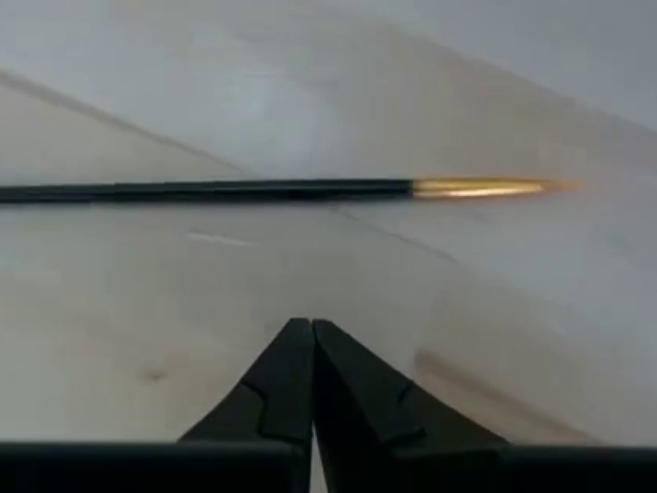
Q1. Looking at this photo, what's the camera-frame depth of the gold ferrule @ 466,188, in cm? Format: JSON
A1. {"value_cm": 10.3}

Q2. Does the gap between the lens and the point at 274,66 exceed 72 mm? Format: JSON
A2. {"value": true}

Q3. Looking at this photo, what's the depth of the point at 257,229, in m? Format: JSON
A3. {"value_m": 0.096}

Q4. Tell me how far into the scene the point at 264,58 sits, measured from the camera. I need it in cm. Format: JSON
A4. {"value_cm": 9.9}

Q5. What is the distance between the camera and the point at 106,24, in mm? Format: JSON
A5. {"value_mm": 98}

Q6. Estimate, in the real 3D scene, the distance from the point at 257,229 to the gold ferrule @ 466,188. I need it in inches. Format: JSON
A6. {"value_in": 1.6}

